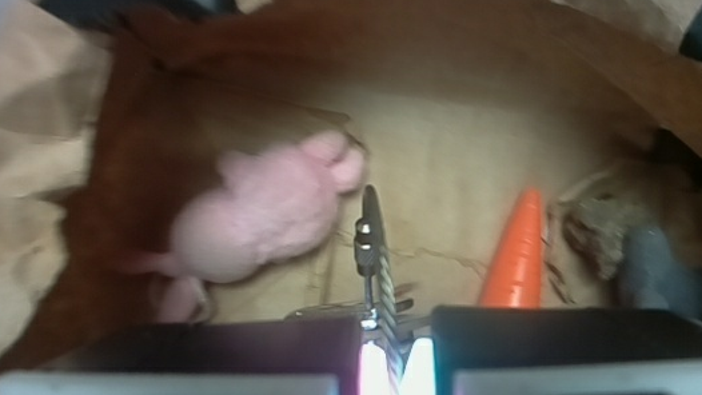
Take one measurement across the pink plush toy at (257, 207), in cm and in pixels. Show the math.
Actual size: about 9.7 cm
Endpoints: (145, 272), (358, 150)
Apparent size = sqrt((358 - 145)^2 + (272 - 150)^2) = 245 px
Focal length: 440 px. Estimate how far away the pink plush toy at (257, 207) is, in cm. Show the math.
Distance from the camera = focal length * actual size / apparent size = 440 * 9.7 / 245 = 17.4 cm
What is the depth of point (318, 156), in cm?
17.4
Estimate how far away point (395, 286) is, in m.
0.199
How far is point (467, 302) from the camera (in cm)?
20.2
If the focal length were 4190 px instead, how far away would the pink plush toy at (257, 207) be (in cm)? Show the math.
Distance from the camera = focal length * actual size / apparent size = 4190 * 9.7 / 245 = 165.9 cm
